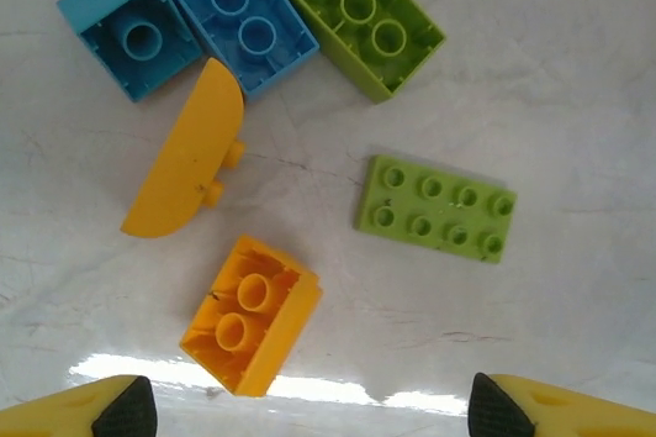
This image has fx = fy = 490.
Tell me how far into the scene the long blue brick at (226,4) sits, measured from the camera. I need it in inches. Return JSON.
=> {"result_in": 6.7}
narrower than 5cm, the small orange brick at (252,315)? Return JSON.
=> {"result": true}
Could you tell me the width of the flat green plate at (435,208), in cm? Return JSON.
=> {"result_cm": 3.2}
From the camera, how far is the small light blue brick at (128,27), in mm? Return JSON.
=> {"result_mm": 157}
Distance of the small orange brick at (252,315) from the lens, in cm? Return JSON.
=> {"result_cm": 17.3}
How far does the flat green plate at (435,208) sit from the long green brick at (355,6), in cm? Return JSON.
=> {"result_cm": 8.3}
